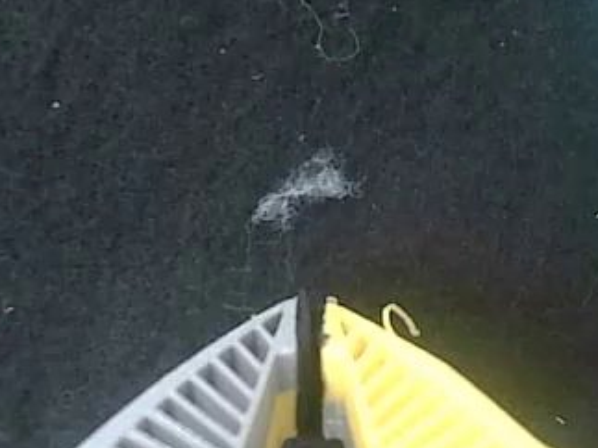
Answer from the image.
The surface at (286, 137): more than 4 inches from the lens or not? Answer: Yes.
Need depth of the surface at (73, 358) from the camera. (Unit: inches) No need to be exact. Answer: 7 inches.
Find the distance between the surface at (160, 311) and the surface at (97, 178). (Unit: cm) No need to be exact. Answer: 3 centimetres.
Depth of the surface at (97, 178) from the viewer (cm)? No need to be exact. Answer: 18 centimetres.
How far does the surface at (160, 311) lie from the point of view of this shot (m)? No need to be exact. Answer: 0.18 metres.
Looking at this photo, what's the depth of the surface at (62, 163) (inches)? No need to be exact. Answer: 7 inches.
